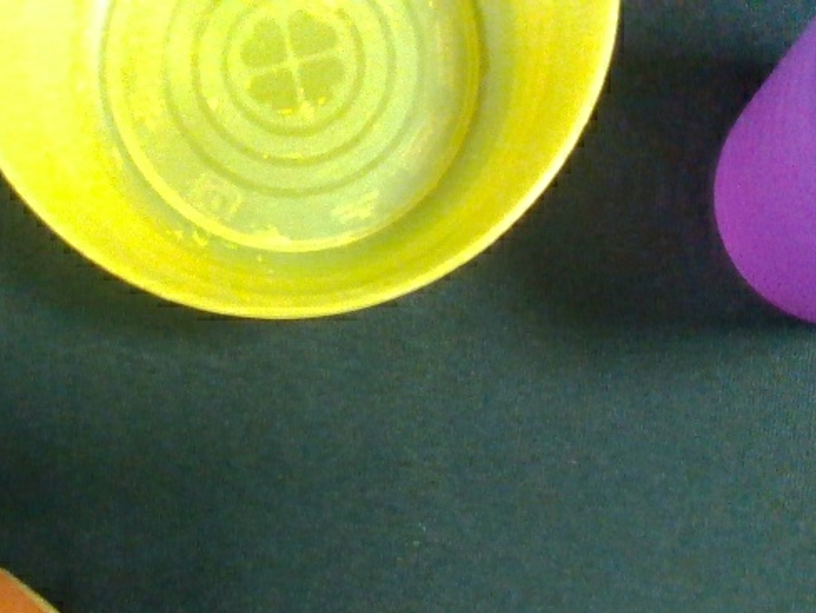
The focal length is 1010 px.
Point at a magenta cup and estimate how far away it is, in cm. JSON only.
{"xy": [806, 186], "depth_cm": 18.2}
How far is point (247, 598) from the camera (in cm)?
22.7
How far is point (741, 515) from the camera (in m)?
0.224
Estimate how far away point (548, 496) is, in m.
0.225
